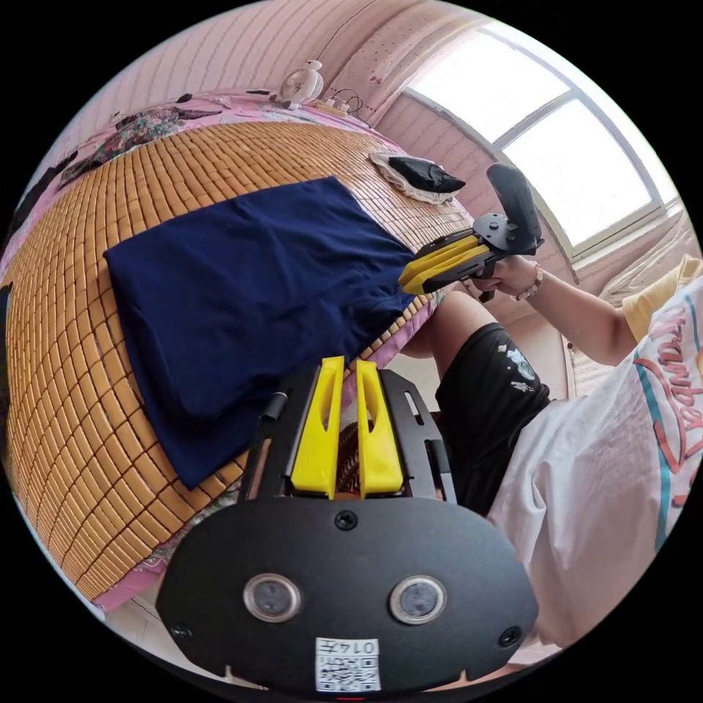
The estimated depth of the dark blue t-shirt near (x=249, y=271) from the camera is 207mm.
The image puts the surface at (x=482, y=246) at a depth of 182mm.
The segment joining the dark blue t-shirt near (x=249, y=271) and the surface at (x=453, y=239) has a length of 241mm.
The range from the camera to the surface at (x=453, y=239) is 203mm.
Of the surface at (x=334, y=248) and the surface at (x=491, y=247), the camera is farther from the surface at (x=334, y=248).
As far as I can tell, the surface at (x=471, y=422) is 282mm from the camera.
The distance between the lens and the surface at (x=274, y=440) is 71mm.
